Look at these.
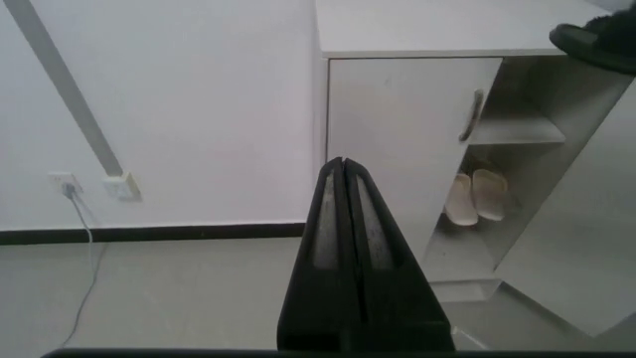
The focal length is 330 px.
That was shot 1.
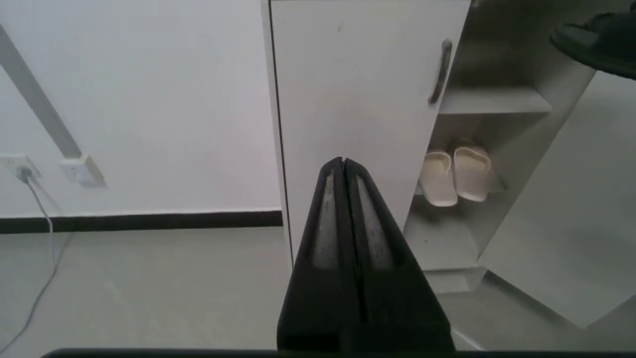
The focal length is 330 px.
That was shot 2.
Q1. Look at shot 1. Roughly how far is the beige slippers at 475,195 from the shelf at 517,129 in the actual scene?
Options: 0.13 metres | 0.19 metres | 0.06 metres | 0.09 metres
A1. 0.19 metres

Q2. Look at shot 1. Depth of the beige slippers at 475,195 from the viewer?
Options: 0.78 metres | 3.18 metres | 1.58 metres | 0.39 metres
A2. 0.78 metres

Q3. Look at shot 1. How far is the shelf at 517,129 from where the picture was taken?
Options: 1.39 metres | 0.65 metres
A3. 0.65 metres

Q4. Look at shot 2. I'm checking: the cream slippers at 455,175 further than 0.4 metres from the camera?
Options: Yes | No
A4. Yes

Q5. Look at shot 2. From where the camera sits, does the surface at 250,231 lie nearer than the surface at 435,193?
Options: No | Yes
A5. No

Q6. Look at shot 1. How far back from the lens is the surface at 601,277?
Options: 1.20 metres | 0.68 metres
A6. 0.68 metres

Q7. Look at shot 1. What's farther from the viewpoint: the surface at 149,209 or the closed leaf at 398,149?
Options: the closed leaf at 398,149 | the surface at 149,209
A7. the surface at 149,209

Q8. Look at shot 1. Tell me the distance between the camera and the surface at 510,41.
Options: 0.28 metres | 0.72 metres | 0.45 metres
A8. 0.45 metres

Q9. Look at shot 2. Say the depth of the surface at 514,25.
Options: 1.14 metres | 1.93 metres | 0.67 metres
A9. 0.67 metres

